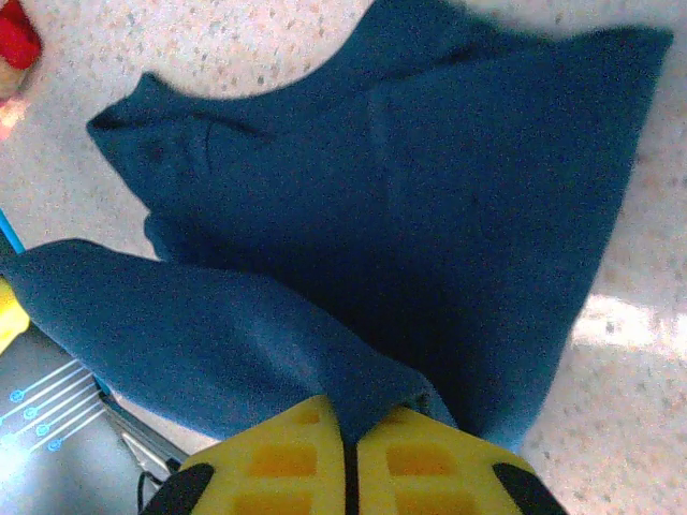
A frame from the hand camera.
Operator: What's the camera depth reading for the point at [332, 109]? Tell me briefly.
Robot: The depth of the point at [332, 109] is 13.8 cm.
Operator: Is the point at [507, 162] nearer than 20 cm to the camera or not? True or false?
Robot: true
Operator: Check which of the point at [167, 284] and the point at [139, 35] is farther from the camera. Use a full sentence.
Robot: In terms of distance to the camera, between the point at [167, 284] and the point at [139, 35] the larger belongs to the point at [139, 35].
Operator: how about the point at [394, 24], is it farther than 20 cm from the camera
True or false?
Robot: false
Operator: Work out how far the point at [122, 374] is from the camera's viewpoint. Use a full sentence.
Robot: The photo places the point at [122, 374] at a depth of 15.1 cm.
